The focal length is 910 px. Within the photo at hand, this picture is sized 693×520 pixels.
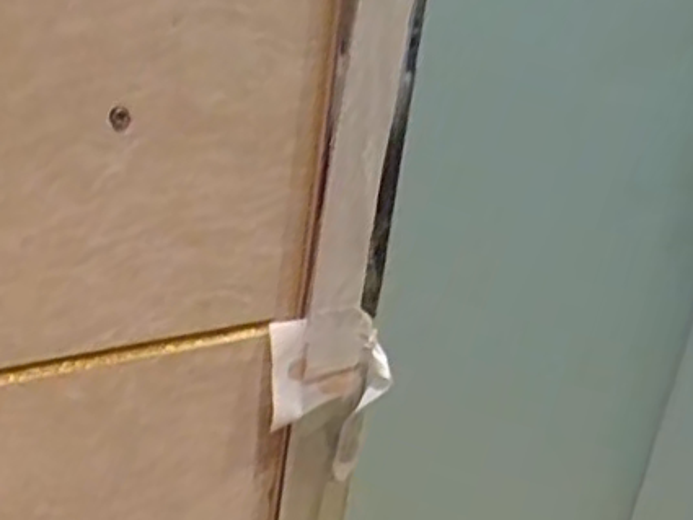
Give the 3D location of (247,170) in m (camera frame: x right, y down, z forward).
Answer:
(-0.045, -0.039, 0.390)

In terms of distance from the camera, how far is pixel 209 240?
0.39m

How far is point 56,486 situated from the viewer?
387 mm

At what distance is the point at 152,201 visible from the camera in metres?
0.36

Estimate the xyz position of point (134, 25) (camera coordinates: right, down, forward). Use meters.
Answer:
(-0.080, -0.088, 0.332)

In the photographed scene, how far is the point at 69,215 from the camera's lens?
0.34m

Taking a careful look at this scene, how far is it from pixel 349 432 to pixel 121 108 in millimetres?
214

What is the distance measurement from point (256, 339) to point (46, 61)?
0.541 ft

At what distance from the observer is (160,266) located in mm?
378

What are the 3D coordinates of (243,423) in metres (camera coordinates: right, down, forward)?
(-0.052, 0.079, 0.436)

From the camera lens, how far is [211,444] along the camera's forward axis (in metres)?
0.43

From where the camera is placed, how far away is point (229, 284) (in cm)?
40.4

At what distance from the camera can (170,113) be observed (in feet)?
1.17

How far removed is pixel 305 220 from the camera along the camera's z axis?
0.42m
